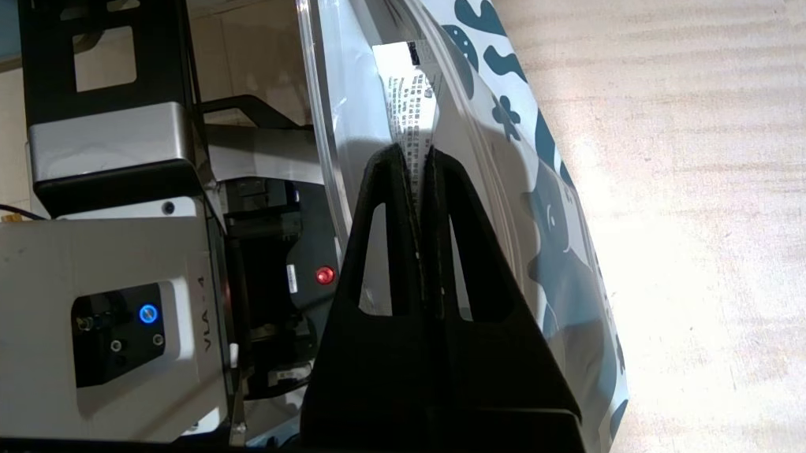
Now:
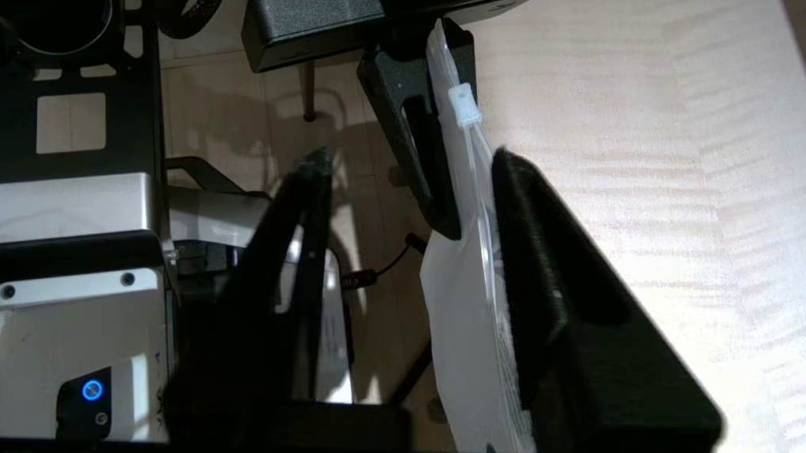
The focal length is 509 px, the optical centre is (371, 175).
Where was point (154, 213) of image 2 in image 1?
[187, 142]
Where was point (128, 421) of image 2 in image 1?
[175, 340]
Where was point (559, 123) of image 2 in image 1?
out of view
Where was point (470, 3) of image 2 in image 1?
out of view
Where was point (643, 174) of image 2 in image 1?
[704, 34]
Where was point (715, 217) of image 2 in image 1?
[805, 80]
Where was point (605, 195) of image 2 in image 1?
[652, 64]
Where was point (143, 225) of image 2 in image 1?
[178, 154]
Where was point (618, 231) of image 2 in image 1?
[669, 106]
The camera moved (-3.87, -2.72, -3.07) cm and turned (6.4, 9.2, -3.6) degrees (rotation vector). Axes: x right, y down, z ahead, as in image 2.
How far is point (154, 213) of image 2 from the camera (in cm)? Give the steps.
In image 1: (187, 142)
Lens distortion: small
Without the rotation = (187, 142) rotated by (-6.4, -9.2, 3.6) degrees = (89, 184)
Shift in x = 89 - 154 = -65 px
Pixels from centre = 89 - 371 = -282 px
Depth = (focal length * move right - pixels from centre * move ahead) / shift = (509 * (-3.87) - (-282) * (-3.07)) / (-65) = (-1969.83 - 865.74) / (-65) = -2835.57 / (-65) = 43.6 cm
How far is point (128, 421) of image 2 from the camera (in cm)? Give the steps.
In image 1: (175, 340)
Lens distortion: small
Without the rotation = (175, 340) rotated by (-6.4, -9.2, 3.6) degrees = (49, 405)
Shift in x = 49 - 128 = -79 px
Pixels from centre = 49 - 371 = -322 px
Depth = (focal length * move right - pixels from centre * move ahead) / shift = (509 * (-3.87) - (-322) * (-3.07)) / (-79) = (-1969.83 - 988.54) / (-79) = -2958.37 / (-79) = 37.4 cm
